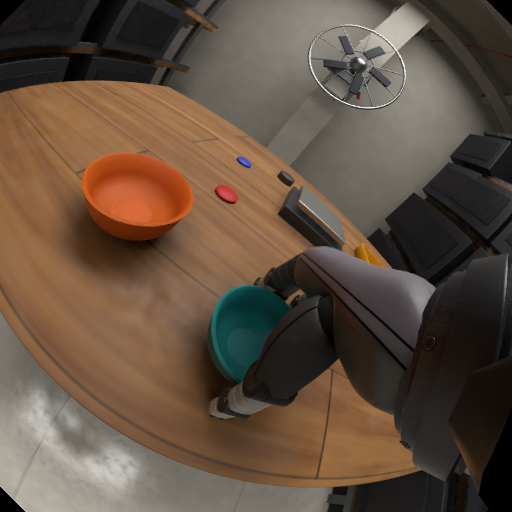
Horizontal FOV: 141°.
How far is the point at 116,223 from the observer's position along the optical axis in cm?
11.9

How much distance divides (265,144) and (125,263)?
2640 millimetres

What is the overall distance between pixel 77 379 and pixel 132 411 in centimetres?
3.9

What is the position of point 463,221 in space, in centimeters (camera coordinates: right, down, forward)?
(165.9, -27.6, 104.9)

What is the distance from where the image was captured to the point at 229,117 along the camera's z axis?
2.263 m

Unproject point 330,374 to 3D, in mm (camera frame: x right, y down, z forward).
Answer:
(86, 136, 202)

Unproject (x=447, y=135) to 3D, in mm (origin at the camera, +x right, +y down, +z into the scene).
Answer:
(2438, -1534, 1503)

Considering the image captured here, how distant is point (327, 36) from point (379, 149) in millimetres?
1581

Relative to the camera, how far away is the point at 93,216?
12.1 cm

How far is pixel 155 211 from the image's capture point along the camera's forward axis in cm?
18.7

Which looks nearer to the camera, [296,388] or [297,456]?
[296,388]

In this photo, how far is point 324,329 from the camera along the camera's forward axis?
70 millimetres

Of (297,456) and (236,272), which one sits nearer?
(297,456)

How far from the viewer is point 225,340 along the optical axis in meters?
0.152

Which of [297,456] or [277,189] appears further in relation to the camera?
[277,189]

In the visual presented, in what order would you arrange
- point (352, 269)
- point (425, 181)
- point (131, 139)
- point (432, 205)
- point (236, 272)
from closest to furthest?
point (352, 269), point (236, 272), point (131, 139), point (432, 205), point (425, 181)

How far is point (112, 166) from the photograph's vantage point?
0.154 meters

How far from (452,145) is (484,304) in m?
3.258

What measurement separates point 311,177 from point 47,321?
8.903 feet

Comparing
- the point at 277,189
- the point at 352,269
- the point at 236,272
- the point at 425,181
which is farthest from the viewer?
the point at 425,181

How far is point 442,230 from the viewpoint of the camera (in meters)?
1.198

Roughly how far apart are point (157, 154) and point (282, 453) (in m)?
0.390

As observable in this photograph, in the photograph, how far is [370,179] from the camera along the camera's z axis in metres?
2.218
